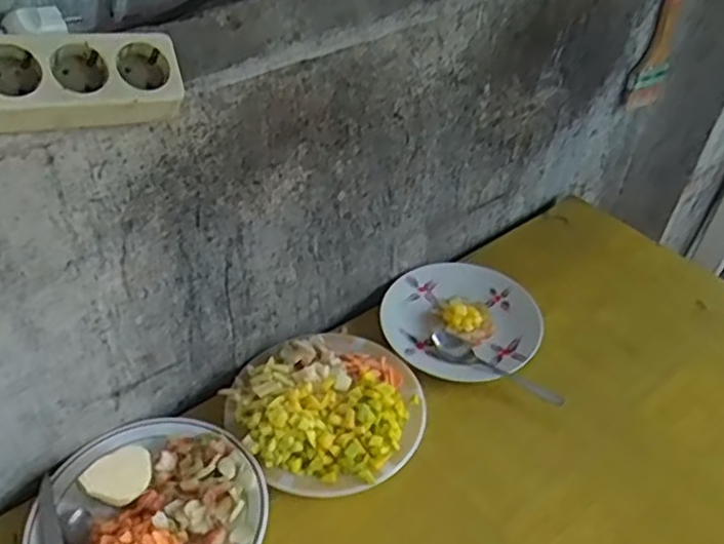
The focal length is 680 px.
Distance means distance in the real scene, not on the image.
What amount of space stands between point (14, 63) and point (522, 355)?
0.64 metres

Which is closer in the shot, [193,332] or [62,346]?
[62,346]

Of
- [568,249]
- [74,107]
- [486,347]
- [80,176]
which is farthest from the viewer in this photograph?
[568,249]

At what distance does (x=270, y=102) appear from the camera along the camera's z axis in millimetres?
642

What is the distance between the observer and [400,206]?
0.88 metres

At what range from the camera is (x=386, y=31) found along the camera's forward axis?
0.70m

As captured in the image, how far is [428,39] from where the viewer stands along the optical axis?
75.0 centimetres

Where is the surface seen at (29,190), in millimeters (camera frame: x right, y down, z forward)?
(-256, -63, 524)

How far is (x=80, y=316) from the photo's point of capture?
628 mm

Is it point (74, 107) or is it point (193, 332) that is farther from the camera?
point (193, 332)

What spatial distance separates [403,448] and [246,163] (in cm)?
34.4

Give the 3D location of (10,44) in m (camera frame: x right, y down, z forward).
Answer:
(-0.242, -0.157, 0.470)

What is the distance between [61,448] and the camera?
0.70 metres

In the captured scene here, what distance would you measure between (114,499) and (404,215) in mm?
481

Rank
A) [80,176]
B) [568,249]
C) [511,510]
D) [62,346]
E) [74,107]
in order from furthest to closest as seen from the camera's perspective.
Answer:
[568,249]
[511,510]
[62,346]
[80,176]
[74,107]

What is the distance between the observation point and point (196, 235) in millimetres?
669

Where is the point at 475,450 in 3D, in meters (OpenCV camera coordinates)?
(0.126, 0.198, 0.759)

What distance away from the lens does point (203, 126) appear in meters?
0.60

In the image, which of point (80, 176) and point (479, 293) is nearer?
point (80, 176)

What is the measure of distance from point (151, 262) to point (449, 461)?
37.9 cm

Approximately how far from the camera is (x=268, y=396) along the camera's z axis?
75.3 centimetres

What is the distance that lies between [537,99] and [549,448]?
497 mm

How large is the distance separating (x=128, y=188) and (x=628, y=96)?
90.0cm
